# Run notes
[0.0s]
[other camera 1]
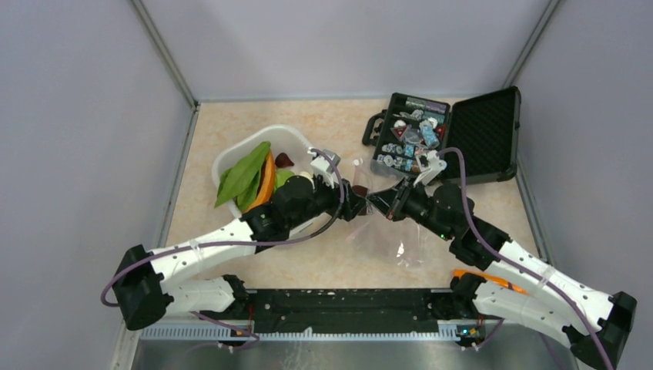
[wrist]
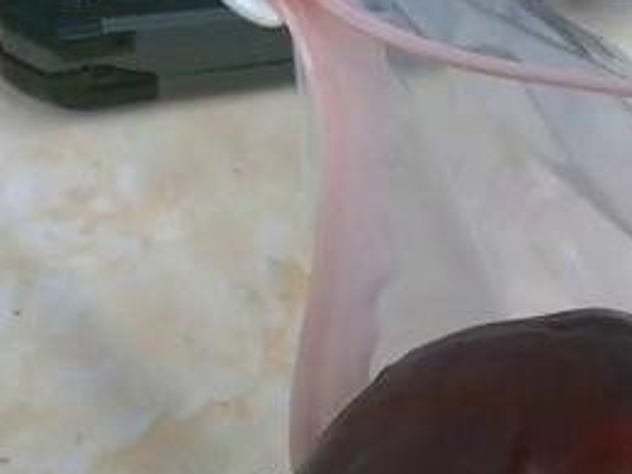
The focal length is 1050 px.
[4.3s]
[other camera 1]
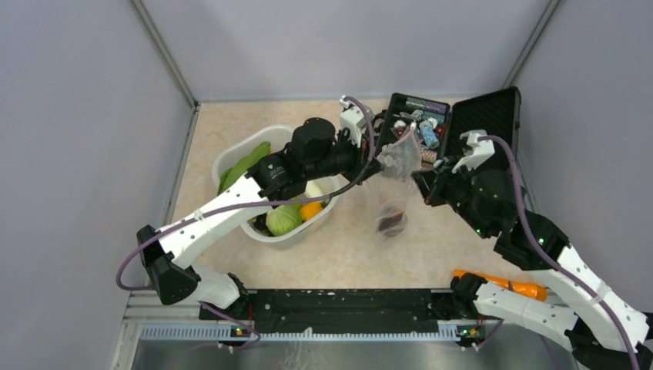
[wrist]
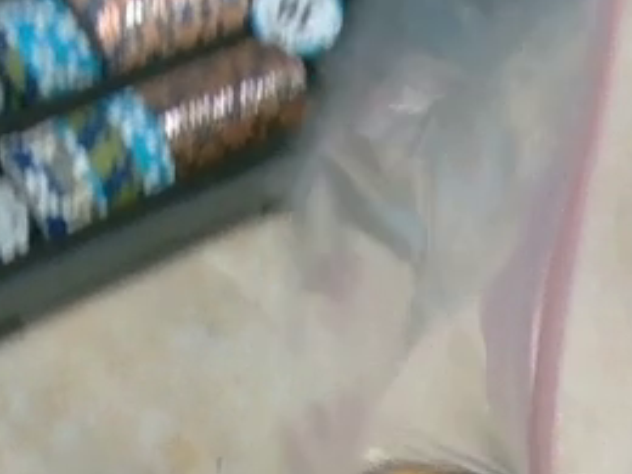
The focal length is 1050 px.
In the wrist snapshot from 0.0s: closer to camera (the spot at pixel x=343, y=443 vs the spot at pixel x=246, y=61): The spot at pixel x=343, y=443.
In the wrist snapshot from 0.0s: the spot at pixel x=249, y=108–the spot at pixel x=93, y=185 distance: 2.6 inches.
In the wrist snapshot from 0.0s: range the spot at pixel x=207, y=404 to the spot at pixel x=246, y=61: 4.9 inches.
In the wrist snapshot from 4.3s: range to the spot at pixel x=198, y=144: 17.9 inches.
